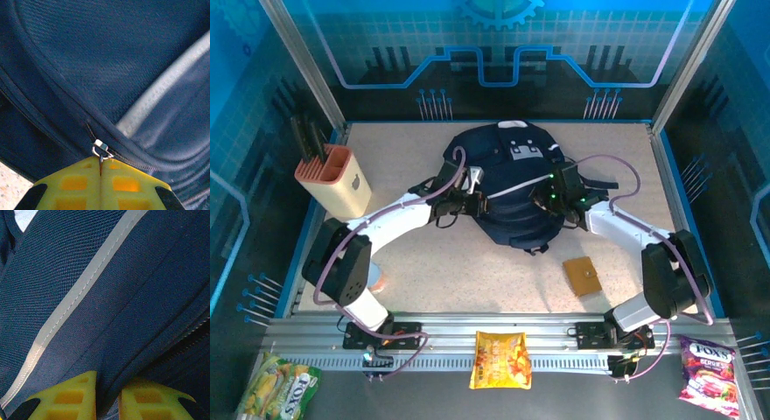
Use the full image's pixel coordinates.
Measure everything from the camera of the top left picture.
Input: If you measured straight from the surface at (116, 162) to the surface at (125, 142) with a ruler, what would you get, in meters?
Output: Estimated: 0.014 m.
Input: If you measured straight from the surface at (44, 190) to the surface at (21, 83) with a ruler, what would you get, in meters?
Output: Estimated: 0.054 m.
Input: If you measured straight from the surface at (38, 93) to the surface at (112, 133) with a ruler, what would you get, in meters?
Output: Estimated: 0.044 m.
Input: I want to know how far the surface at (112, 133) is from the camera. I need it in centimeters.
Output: Depth: 8.9 cm.
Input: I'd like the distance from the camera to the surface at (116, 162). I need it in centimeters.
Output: Somewhere near 8.3 cm.
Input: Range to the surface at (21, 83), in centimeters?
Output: It's about 8.6 cm away.
